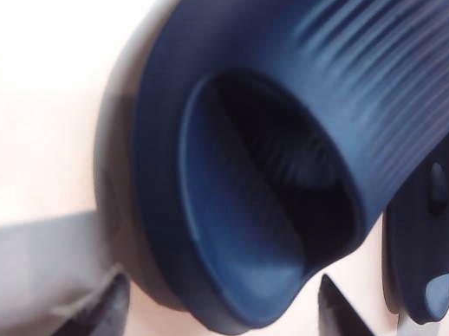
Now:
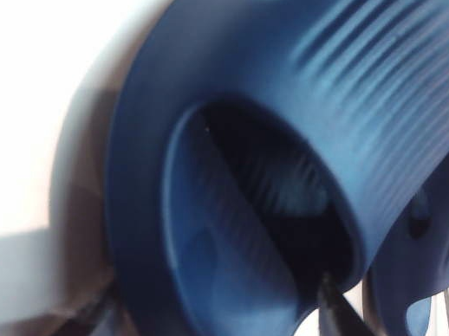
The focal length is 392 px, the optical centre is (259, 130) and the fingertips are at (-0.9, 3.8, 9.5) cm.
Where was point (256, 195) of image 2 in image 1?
[266, 165]
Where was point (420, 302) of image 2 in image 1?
[441, 279]
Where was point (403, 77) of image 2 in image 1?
[402, 53]
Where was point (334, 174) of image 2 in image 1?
[333, 139]
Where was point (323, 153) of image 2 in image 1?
[323, 120]
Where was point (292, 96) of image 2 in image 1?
[294, 68]
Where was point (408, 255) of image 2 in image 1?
[427, 232]
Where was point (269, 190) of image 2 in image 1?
[279, 162]
